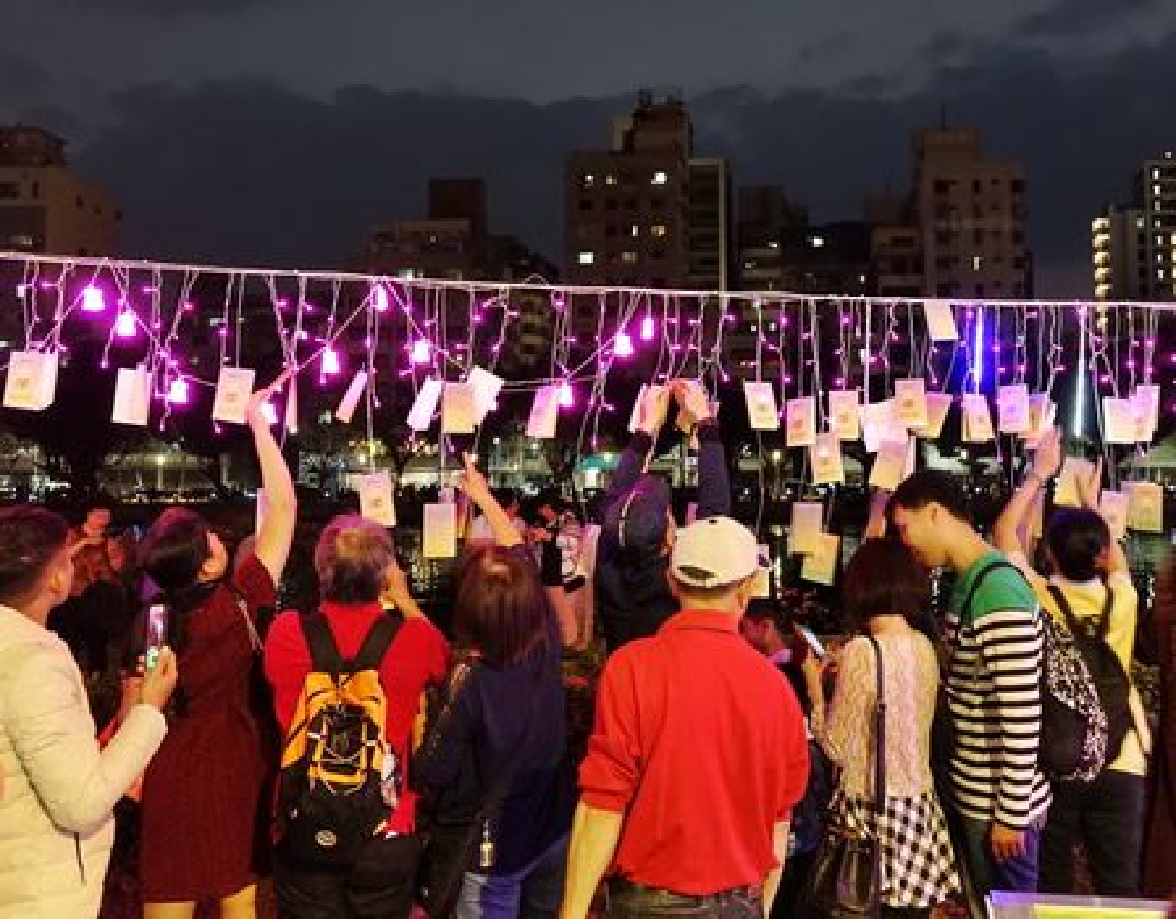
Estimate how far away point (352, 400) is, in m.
6.523
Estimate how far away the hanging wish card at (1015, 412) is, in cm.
742.2
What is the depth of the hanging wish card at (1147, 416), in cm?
752.7
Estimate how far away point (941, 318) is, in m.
7.191
